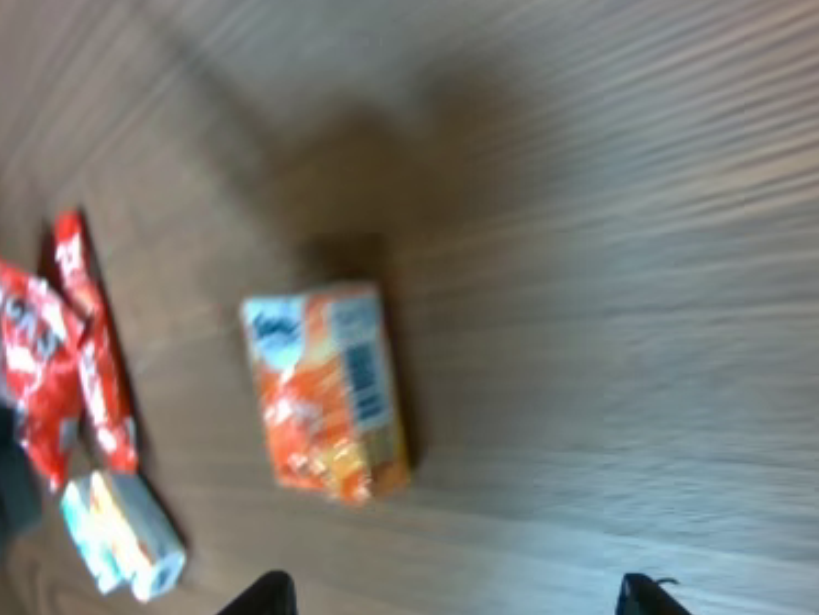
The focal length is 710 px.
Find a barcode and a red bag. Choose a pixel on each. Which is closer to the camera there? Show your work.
Barcode: pixel (363, 370), depth ≈ 24.1 cm
Red bag: pixel (99, 361), depth ≈ 41.0 cm
Comparison: 24.1 < 41.0
Closer to the camera: barcode
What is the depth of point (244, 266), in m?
0.30
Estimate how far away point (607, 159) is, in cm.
17.3
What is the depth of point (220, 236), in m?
0.30
